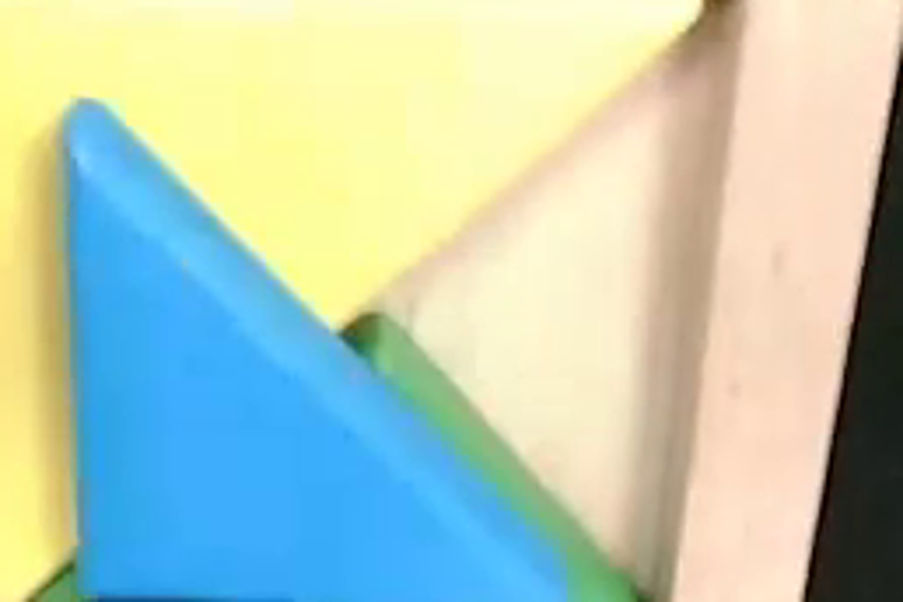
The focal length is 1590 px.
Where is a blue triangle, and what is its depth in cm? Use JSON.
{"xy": [253, 470], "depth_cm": 11.8}
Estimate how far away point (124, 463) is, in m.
0.12
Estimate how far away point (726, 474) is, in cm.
12.2
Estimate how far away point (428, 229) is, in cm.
11.3
